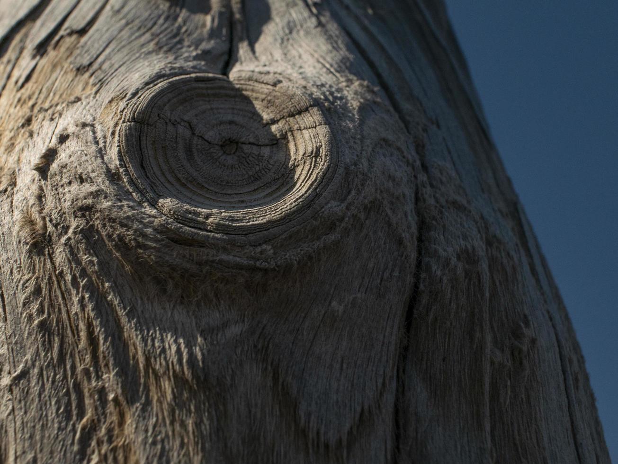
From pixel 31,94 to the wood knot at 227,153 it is 11 cm.
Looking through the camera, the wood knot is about 41 cm away.
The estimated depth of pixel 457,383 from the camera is 39 cm.
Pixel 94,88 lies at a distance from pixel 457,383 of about 22 cm.
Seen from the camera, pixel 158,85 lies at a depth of 41 cm.
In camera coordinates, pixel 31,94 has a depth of 44 cm.
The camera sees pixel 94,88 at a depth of 42 cm.
